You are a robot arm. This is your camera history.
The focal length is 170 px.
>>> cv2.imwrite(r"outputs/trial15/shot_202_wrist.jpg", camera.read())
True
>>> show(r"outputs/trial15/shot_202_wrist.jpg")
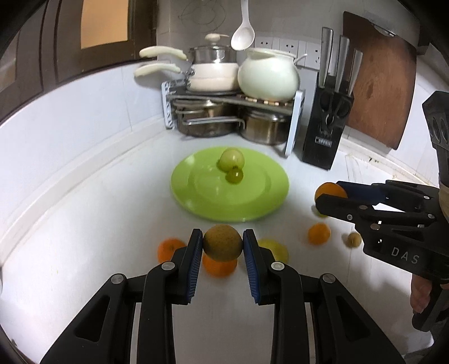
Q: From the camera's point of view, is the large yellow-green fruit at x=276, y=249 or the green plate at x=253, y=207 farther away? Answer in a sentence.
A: The green plate, it's more distant.
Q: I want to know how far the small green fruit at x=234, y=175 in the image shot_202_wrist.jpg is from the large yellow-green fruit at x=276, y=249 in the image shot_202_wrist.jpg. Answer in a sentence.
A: It comes to 0.169 m.
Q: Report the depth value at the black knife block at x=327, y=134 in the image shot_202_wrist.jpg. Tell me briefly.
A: Estimated at 0.337 m.
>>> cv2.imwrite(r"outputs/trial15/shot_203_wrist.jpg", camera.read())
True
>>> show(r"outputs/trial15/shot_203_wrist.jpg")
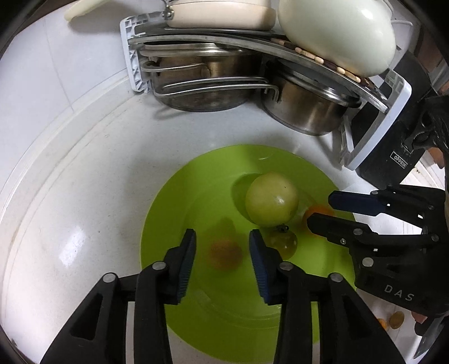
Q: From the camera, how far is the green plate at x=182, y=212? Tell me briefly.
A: Around 0.155 m.
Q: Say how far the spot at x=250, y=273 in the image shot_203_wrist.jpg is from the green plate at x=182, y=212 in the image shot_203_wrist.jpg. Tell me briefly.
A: ~0.083 m
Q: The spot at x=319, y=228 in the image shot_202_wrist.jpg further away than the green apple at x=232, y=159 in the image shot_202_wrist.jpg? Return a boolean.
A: False
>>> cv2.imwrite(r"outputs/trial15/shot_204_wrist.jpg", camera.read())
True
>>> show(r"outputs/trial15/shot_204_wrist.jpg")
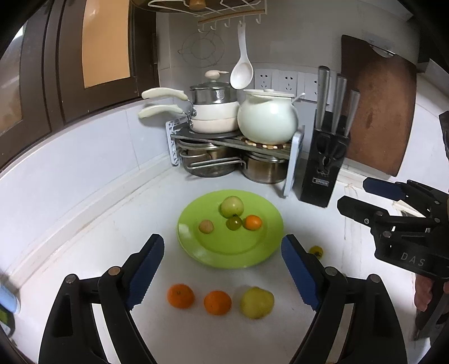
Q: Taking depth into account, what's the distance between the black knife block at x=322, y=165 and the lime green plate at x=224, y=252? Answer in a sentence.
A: My estimate is 0.292 m.
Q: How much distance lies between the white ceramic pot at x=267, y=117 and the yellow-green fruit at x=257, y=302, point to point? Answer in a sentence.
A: They're about 0.347 m apart.
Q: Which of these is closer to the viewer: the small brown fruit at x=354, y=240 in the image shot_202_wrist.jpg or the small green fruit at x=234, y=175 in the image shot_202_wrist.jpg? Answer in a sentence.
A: It's the small brown fruit.
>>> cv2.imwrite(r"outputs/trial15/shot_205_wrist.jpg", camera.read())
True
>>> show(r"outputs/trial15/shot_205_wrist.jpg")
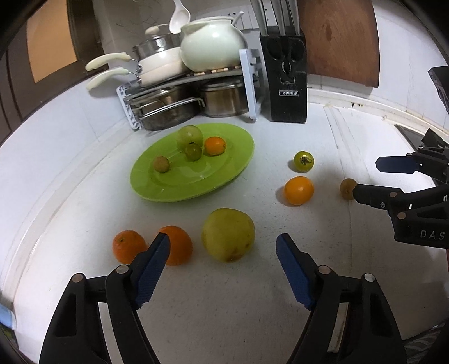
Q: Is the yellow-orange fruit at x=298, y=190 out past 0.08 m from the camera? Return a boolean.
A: True
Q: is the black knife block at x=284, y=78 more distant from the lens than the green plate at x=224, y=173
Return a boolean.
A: True
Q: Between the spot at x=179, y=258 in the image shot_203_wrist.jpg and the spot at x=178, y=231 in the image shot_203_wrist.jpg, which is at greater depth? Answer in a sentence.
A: The farther one is the spot at x=178, y=231 in the image shot_203_wrist.jpg.
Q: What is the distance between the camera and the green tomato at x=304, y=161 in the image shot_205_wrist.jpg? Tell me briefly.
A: Roughly 0.214 m from the viewpoint.
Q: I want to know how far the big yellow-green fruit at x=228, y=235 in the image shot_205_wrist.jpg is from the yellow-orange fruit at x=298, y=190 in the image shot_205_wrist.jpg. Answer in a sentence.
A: It's about 0.095 m.
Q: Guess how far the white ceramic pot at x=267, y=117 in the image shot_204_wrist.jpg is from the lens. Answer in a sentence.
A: It's 0.346 m away.
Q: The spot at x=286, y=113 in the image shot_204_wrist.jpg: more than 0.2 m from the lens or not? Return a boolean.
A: True
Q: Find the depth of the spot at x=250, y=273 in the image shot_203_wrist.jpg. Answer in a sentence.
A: The depth is 0.138 m.
